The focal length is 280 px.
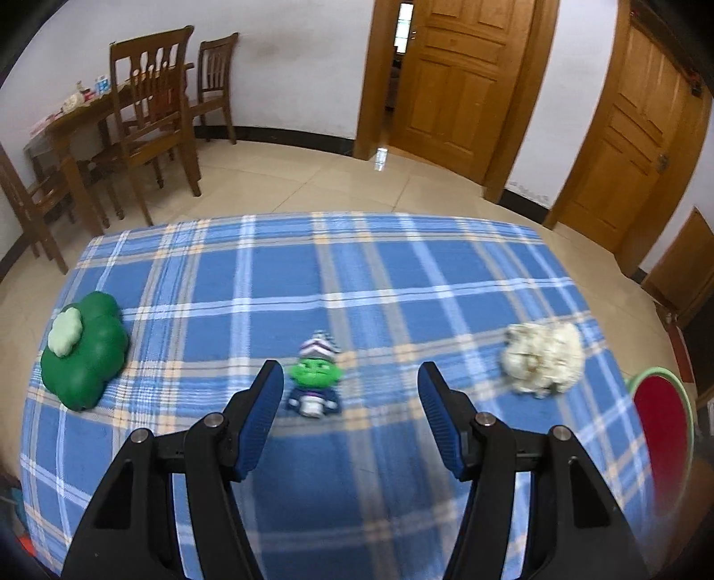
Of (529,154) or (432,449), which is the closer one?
(432,449)

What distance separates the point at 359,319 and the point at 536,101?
1.645 metres

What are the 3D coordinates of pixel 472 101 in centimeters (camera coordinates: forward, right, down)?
(130.9, 75.5, -123.6)

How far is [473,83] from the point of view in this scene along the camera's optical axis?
1.217 metres

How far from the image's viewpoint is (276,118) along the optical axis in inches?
62.38

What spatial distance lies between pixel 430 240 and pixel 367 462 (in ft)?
0.648

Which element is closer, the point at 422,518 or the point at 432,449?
the point at 422,518

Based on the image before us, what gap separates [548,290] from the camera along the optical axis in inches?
8.90

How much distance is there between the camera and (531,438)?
65 mm

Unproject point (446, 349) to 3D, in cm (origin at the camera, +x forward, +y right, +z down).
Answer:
(17.5, 6.2, 3.7)

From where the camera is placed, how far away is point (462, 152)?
5.197ft

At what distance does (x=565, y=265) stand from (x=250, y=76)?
235.3 cm

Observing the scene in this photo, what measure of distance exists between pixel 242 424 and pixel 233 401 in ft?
0.041

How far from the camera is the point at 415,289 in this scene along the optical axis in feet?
0.679

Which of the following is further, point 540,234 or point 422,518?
point 540,234

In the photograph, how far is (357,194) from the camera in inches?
53.27

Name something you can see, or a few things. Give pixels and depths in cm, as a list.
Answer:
- plaid table (401, 277): 21.4 cm

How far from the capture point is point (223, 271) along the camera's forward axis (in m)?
0.199
